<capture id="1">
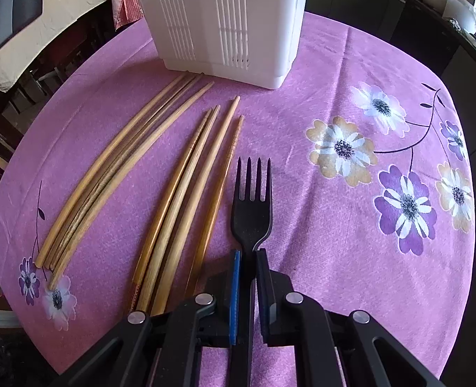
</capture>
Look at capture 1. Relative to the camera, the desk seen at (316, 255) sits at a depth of 4.9 inches.
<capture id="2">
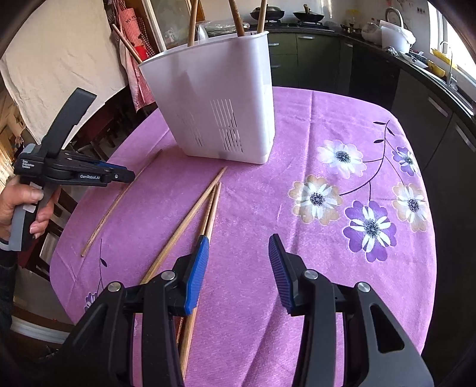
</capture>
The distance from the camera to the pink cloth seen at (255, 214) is 7.7 inches.
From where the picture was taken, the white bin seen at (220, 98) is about 6.5 inches away.
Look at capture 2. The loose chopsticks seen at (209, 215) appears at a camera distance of 8.0 inches.
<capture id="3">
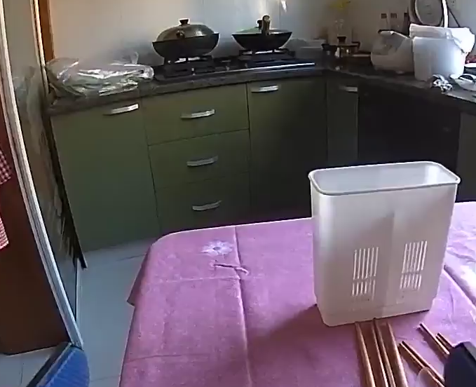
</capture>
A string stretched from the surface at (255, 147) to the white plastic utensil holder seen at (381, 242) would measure 65.4 inches.
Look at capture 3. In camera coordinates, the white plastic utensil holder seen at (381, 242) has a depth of 15.7 inches.
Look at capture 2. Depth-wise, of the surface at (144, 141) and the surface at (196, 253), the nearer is the surface at (196, 253).
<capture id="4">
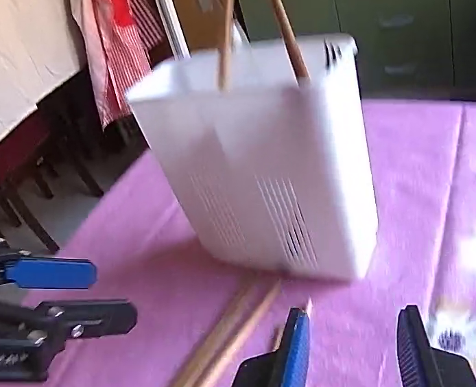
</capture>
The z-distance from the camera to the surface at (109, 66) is 49.6 inches.
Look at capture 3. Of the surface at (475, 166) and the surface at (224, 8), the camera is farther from the surface at (224, 8).
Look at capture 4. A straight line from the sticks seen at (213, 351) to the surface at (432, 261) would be 6.8 inches long.
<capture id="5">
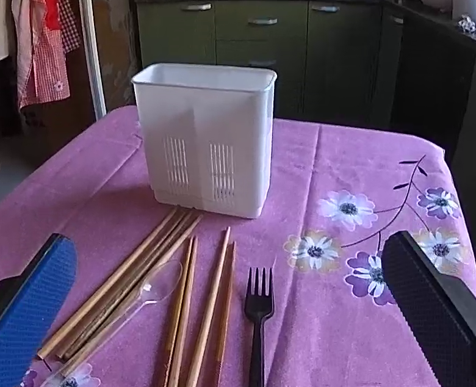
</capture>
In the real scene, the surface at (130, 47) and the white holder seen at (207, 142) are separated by 63.1 inches, point to point.
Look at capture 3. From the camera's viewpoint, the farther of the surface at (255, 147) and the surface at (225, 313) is the surface at (255, 147).
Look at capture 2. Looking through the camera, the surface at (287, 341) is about 4.6 inches away.
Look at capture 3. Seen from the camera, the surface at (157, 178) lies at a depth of 76.8 inches.
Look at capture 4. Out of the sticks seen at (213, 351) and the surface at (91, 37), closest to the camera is the sticks seen at (213, 351).
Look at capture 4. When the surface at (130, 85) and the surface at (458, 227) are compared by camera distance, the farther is the surface at (130, 85).
